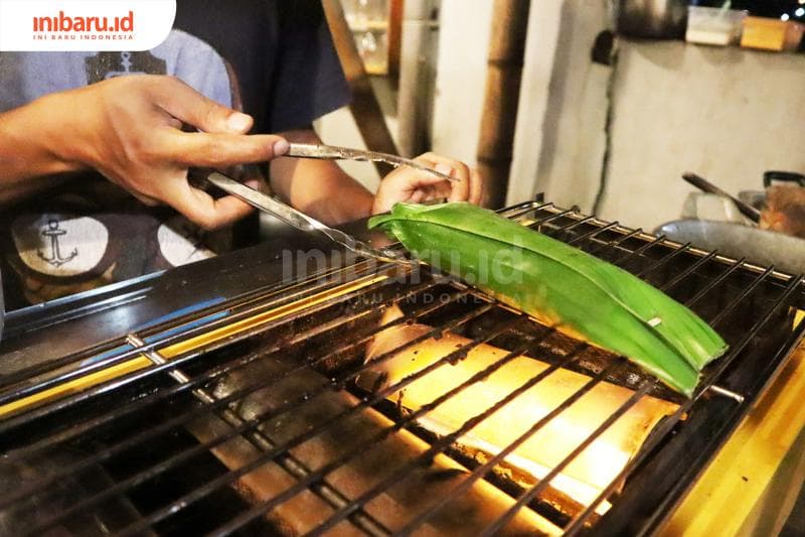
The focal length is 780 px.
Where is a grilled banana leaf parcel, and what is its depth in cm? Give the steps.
Position in the image: (559, 287)
Endpoints: (393, 209), (716, 357)
Size in the image = √((716 - 393)² + (357 - 209)²) = 355 px
Actual size ≈ 23.0 cm
Distance = focal length × actual size / size in the image = 780 × 23.0 / 355 = 50.5 cm
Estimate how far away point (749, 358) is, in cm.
49.7
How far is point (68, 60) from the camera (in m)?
0.704
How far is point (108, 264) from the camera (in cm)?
74.9
